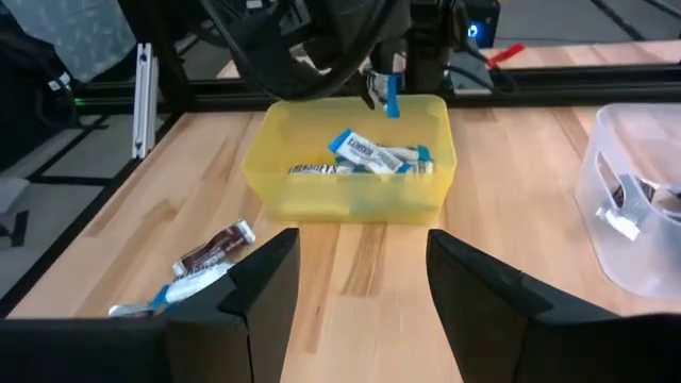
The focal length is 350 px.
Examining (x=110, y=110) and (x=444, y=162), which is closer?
(x=444, y=162)

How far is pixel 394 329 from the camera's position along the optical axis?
0.828 ft

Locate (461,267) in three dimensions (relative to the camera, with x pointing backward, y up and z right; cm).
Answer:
(-8.3, -1.9, 3.0)

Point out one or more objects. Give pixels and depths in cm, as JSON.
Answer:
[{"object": "tabletop", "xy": [532, 213], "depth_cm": 31.6}, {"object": "yellow bin", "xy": [351, 182], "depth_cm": 29.2}, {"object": "blue-and-white candy", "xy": [391, 95], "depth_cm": 31.2}]

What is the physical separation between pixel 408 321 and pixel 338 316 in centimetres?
5.2

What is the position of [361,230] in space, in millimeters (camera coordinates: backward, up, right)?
(-324, -38, 21)

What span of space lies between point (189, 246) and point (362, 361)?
196 mm

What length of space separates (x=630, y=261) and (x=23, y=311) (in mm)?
495

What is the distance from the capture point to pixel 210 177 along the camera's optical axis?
16.10 inches

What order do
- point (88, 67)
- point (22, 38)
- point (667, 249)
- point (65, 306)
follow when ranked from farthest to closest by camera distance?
1. point (88, 67)
2. point (22, 38)
3. point (65, 306)
4. point (667, 249)

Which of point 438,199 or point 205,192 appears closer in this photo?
point 438,199

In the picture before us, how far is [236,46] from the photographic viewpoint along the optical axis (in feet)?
0.795

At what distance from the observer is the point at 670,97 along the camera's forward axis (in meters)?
0.413

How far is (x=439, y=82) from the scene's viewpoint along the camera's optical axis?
17.22 inches

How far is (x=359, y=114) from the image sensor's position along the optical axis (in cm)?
38.8

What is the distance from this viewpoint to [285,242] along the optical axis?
93mm

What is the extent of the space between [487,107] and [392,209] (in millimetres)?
242

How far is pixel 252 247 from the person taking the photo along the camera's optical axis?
1.055 ft
